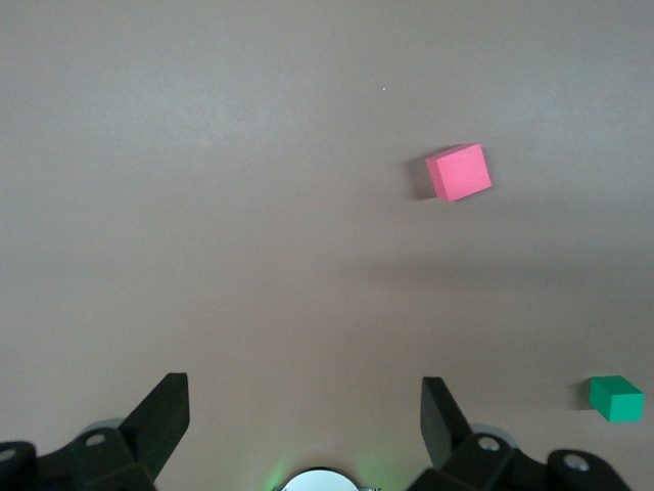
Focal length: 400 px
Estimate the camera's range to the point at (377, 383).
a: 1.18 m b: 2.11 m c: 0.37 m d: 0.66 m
d

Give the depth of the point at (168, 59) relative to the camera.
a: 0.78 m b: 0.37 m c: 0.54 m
c

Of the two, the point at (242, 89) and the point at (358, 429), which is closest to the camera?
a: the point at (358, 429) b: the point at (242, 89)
b

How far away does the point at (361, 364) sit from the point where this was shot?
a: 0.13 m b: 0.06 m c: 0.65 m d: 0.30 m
c

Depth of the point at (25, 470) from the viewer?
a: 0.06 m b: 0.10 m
b

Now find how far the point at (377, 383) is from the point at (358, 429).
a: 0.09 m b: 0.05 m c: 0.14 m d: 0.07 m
a

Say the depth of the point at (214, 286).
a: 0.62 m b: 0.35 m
a

